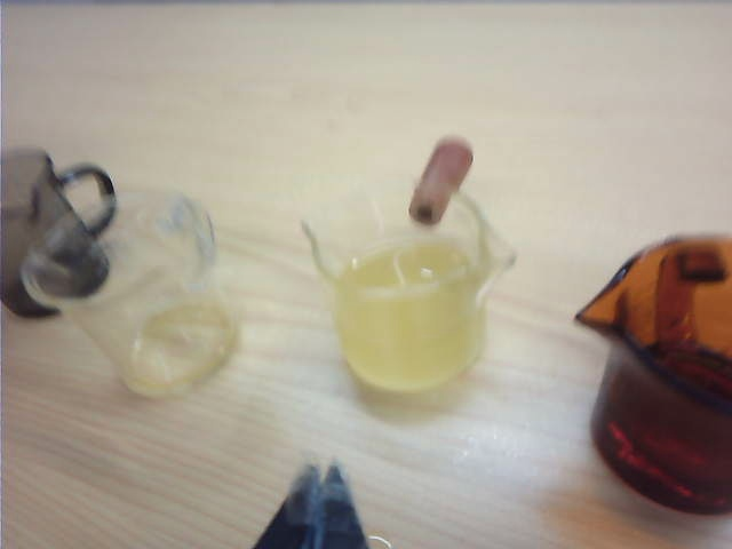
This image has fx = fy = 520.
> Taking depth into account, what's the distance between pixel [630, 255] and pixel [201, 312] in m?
0.194 m
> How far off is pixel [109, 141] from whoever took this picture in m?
0.381 m
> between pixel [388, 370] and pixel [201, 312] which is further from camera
Pixel [201, 312]
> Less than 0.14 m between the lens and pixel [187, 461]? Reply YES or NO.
NO
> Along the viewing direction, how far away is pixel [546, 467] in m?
0.167 m
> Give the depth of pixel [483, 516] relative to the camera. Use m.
0.159 m
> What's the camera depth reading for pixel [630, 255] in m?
0.229 m
